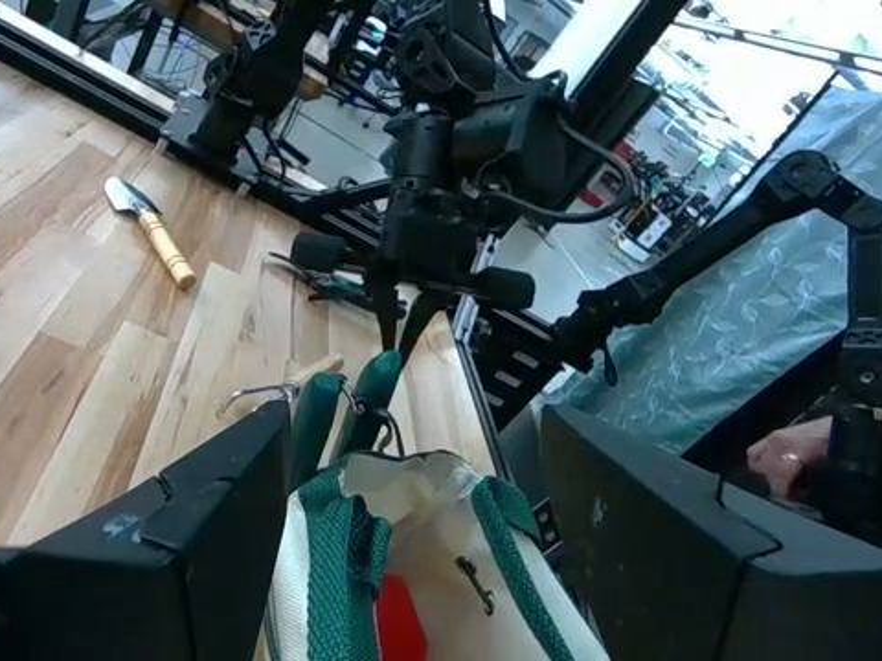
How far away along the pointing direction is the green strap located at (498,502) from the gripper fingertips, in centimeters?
about 12.7 centimeters
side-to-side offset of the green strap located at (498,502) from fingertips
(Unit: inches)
2.0 inches to the right
